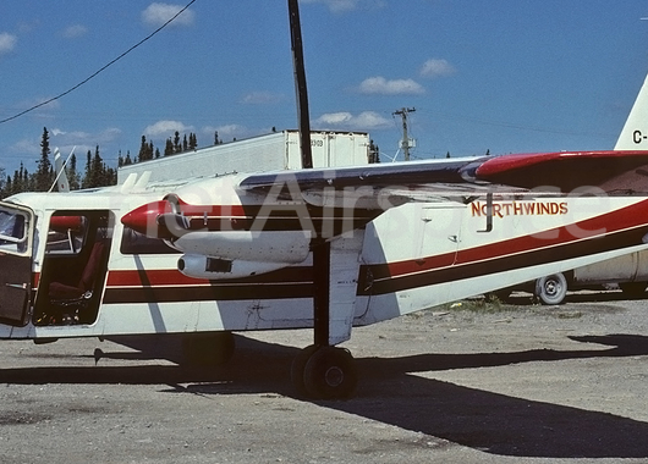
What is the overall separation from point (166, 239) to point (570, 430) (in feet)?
15.7

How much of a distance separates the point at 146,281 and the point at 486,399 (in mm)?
4226

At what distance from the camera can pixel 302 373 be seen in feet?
36.8

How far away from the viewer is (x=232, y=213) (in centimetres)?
1087

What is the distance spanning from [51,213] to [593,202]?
7397 millimetres

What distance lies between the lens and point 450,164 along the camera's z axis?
26.4 ft

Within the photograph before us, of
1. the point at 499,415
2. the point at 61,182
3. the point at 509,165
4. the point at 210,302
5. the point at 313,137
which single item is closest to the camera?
the point at 509,165

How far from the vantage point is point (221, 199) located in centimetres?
1083

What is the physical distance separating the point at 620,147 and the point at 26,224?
8.34 metres

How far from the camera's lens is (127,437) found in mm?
8917

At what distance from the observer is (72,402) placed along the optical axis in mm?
10781

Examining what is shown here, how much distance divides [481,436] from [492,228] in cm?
483

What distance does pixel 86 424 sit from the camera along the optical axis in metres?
9.54

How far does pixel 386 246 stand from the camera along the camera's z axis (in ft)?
41.3

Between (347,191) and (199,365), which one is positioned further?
(199,365)

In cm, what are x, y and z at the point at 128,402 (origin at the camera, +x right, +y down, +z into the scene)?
(-215, 188, 1088)

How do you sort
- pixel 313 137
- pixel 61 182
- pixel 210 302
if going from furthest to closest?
pixel 313 137
pixel 61 182
pixel 210 302

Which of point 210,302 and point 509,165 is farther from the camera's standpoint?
point 210,302

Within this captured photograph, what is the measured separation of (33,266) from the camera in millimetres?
11361

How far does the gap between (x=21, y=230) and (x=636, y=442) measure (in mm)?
7171

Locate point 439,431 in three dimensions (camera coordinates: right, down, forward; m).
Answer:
(1.09, 1.88, 9.18)

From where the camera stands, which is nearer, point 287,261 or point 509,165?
point 509,165

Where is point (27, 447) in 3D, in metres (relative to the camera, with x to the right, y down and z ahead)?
(-2.54, 1.85, 8.48)
